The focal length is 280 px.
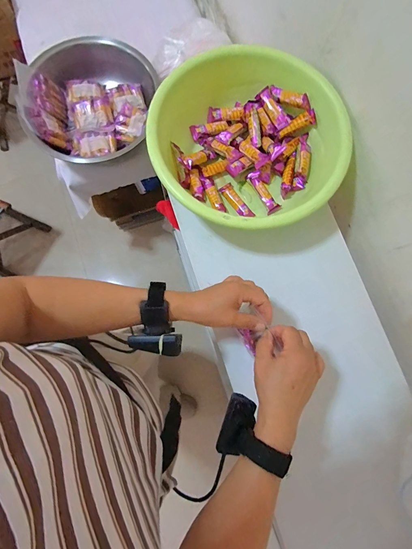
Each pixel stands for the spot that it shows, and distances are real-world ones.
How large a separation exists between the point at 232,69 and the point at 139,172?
472mm

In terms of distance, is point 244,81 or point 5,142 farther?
point 5,142

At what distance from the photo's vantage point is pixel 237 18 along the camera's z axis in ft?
2.708

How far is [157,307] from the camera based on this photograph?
0.361 metres

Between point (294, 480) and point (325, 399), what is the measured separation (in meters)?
0.150

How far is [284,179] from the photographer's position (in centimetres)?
56.1

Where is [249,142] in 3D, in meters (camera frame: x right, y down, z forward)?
(0.086, -0.261, 0.558)

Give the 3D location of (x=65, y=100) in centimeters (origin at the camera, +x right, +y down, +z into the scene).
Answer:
(-41.8, -52.0, 84.4)

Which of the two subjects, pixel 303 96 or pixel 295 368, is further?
pixel 303 96

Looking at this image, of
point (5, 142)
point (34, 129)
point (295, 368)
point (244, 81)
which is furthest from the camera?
point (5, 142)

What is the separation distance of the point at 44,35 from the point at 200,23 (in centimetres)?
62.8

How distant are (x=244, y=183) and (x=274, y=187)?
0.203 ft

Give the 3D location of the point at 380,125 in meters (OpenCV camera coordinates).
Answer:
(0.291, -0.247, 0.469)

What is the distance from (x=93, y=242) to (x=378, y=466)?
4.188 feet

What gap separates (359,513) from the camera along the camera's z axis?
0.463 meters

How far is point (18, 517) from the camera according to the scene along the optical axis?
0.167 metres

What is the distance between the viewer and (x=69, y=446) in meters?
0.218

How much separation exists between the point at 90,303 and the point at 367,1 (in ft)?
1.931

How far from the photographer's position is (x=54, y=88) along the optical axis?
813 millimetres

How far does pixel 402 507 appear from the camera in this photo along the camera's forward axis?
1.458 ft

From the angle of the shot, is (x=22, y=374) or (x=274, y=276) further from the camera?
(x=274, y=276)

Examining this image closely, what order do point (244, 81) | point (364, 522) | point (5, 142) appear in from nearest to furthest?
1. point (364, 522)
2. point (244, 81)
3. point (5, 142)

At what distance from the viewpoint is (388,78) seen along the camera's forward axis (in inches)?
17.35
